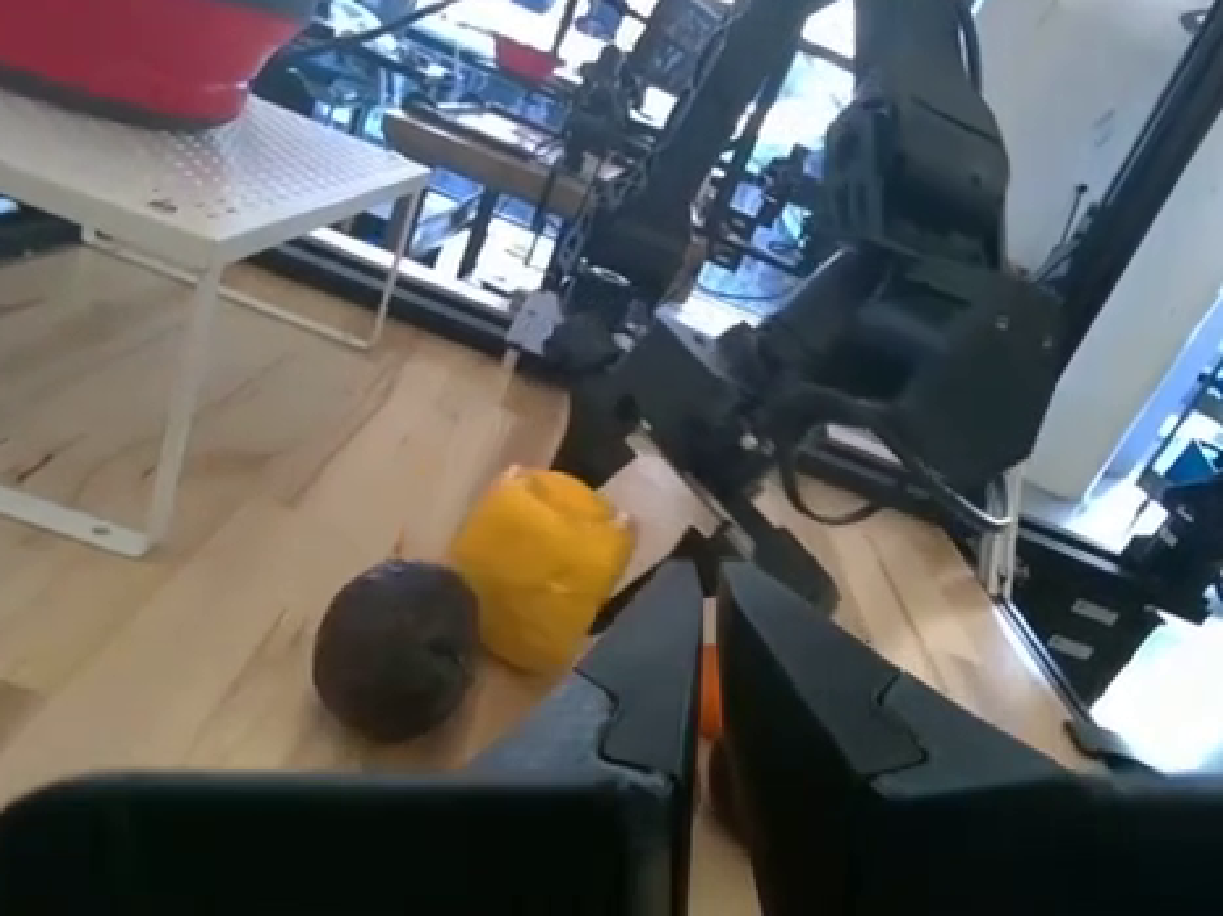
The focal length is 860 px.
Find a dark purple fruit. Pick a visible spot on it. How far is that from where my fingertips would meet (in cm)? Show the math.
Where the fingertips would meet: pixel (719, 601), depth ≈ 11.0 cm
Dark purple fruit: pixel (400, 628), depth ≈ 28.5 cm
Ahead = object depth − fingertip depth = 28.5 − 11.0 = 17.5 cm
Right of the fingertips ≈ -9.1 cm
Down from the fingertips ≈ 4.0 cm
Distance = √(ahead² + right² + down²) = √(17.5² + (-9.1)² + 4.0²) = 20.1 cm
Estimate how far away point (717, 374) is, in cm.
35.0
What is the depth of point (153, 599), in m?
0.320
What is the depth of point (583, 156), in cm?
195.3
